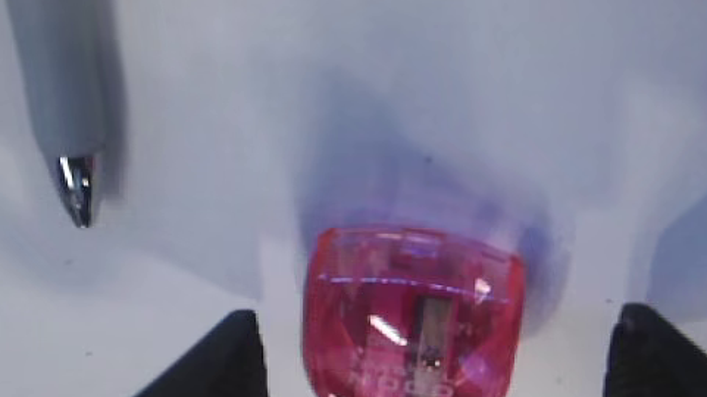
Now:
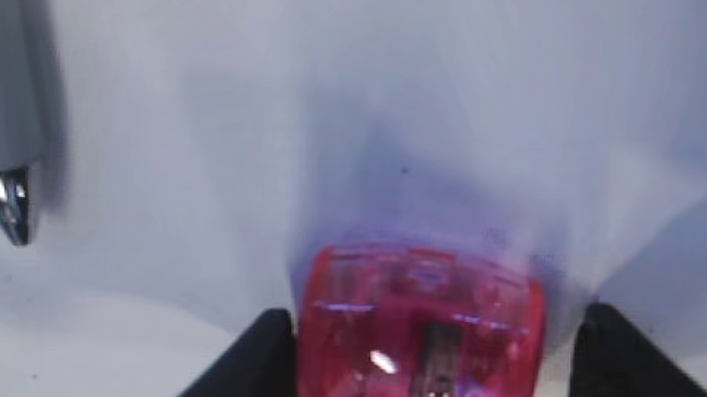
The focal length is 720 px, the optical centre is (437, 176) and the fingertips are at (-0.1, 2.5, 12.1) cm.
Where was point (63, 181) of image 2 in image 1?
[122, 167]
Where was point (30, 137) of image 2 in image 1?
[94, 126]
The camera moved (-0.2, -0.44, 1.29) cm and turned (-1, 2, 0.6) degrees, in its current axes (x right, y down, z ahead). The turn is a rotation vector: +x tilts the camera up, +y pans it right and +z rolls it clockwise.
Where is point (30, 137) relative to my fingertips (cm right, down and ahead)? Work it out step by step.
Match in image 1: (94, 126)
Lens distortion: small
Corrected for the turn = (94, 126) rotated by (1, -2, -0.6) degrees = (62, 116)
Shift in x = 62 − 30 = 32 px
Pixels from centre = 62 − 437 = -375 px
Depth = (focal length × move right − pixels from centre × move ahead) ÷ shift = (720 × (-0.2) − (-375) × 1.29) ÷ 32 = (-144 − (-483.75)) ÷ 32 = 339.75 ÷ 32 = 10.6 cm
Right of the camera = (x − centre x) × depth ÷ focal length = (30 − 437) × 10.6 ÷ 720 = -6.0 cm
Down from the camera = (y − centre y) × depth ÷ focal length = (137 − 176) × 10.6 ÷ 720 = -0.6 cm
From the fingertips = (right, down, depth) − fingertips = (-6.0, -0.6, 10.6) − (-0.1, 2.5, 12.1) = (-5.9, -3.1, -1.5) cm
Between the fingers? no
